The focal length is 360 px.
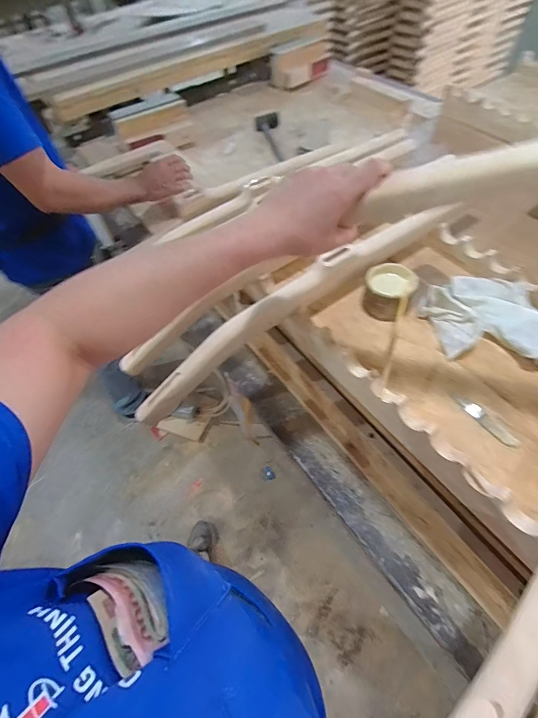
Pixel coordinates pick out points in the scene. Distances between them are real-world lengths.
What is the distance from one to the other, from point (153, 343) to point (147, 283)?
0.285 m

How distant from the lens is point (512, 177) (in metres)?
0.312

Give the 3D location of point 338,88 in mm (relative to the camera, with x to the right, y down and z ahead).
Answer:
(287, -1125, 1531)

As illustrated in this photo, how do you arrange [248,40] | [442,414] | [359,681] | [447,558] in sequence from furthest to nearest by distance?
[248,40] → [359,681] → [447,558] → [442,414]

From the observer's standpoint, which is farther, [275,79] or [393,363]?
[275,79]

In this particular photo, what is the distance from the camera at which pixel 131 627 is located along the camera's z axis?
0.638 ft

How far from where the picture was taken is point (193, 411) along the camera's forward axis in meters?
1.490

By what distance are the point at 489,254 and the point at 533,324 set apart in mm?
147

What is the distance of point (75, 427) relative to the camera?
4.927 ft

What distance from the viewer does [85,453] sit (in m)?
1.439

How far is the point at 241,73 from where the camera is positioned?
1.755m

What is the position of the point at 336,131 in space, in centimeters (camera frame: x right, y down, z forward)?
(25.5, -86.1, 139.4)

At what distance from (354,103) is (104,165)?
3.354ft

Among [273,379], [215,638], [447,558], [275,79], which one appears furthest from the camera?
[275,79]

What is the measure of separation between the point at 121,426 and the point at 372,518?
1.200 meters

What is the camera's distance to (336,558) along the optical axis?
122.6 cm

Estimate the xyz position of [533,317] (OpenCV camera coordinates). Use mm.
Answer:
(400, -62, 554)

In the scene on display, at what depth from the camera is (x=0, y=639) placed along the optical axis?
0.157 meters

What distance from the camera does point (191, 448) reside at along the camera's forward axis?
145.6 cm

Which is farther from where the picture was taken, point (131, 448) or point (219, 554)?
point (131, 448)

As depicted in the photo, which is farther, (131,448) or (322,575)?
(131,448)

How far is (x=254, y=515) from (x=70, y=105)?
1683 millimetres

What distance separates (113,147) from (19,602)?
1518 mm
